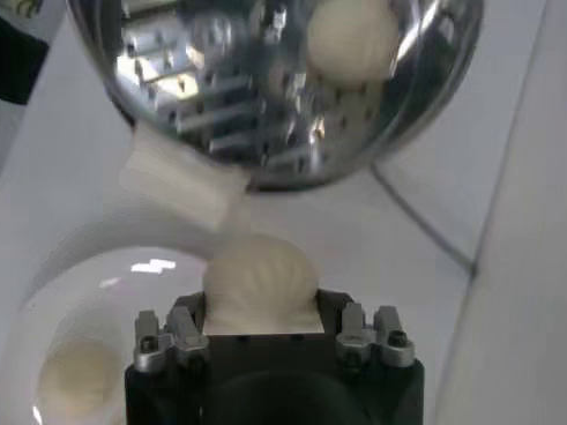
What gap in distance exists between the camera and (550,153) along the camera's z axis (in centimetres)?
49.3

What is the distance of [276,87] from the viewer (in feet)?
1.081

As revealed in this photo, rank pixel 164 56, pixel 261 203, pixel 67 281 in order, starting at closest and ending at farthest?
pixel 164 56 → pixel 67 281 → pixel 261 203

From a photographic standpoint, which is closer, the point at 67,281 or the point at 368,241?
the point at 67,281

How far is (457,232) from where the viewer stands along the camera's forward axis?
1.684ft

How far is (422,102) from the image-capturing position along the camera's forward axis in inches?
11.35

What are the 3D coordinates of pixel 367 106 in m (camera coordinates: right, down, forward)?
(0.071, -0.091, 0.335)

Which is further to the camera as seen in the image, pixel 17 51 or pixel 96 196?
pixel 17 51

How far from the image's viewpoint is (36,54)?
2.843ft

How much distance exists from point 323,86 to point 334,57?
0.088 feet

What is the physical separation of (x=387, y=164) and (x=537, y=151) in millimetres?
195

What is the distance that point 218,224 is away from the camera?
26.5 centimetres

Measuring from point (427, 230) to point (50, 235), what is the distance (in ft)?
1.516

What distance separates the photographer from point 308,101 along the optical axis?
33.3 centimetres

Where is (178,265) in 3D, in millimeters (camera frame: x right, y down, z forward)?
(-118, 59, 418)

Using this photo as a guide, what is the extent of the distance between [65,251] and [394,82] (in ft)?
1.267

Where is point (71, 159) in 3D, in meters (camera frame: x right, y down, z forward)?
(-0.249, -0.062, 0.426)

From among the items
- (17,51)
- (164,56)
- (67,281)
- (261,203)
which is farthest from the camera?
(17,51)

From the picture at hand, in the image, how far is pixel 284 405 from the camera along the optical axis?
0.391 ft

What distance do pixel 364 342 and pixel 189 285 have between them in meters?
0.309

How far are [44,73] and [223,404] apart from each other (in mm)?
463

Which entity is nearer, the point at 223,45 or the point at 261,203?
the point at 223,45

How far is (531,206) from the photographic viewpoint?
0.489m
